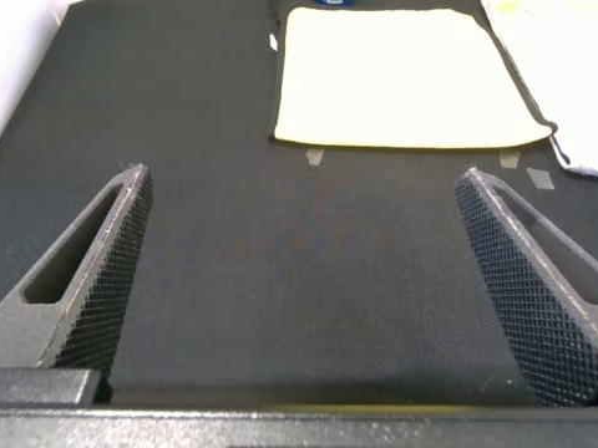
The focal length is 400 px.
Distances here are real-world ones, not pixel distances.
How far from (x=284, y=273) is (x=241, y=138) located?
0.18m

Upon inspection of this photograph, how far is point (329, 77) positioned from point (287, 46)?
0.298 ft

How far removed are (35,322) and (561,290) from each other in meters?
0.10

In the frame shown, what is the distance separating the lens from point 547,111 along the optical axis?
1.638 ft

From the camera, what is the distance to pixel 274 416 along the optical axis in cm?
5.0

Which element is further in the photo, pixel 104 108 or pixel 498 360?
pixel 104 108

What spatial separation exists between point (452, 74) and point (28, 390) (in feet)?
1.90

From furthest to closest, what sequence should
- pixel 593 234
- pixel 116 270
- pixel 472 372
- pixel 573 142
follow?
pixel 573 142 > pixel 593 234 > pixel 472 372 > pixel 116 270

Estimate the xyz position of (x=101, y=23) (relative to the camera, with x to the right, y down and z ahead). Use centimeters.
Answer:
(-31.4, -32.0, 61.1)

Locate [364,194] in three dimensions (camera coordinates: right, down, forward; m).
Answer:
(0.065, -0.030, 0.414)

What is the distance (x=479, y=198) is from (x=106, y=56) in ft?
1.96

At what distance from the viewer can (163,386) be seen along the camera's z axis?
28.8 centimetres

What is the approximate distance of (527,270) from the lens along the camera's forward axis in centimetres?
9.0

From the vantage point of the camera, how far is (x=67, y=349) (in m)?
0.07

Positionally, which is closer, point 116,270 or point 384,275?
point 116,270

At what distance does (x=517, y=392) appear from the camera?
30.7cm

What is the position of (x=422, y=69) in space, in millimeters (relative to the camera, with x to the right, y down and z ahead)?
(162, -204, 539)

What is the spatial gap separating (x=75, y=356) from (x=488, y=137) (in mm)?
481

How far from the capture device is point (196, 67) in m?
0.54

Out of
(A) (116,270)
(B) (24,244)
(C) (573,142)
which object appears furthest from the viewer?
(C) (573,142)

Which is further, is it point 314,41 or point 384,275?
point 314,41

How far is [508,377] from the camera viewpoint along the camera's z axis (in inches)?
12.32

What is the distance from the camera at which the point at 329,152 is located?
449mm
